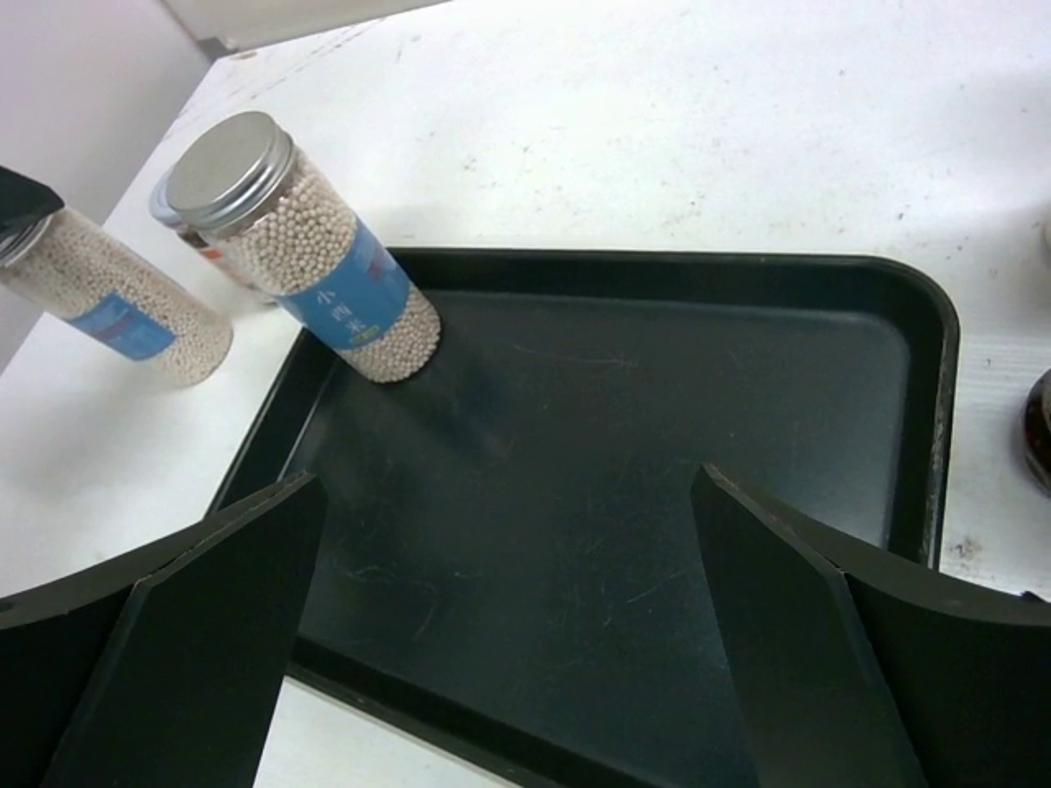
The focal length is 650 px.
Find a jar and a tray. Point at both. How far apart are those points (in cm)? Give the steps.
Jar: pixel (247, 187), depth ≈ 26.0 cm
Tray: pixel (509, 606), depth ≈ 28.9 cm
Offset in the image plane ≈ 20.8 cm
Depth offset = 28.9 − 26.0 = 2.9 cm
Straight-line distance = √(offset in the image plane² + depth offset²) = √(20.8² + 2.9²) = 21.0 cm
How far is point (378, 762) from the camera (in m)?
0.279
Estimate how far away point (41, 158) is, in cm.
64.3
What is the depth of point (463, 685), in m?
0.280
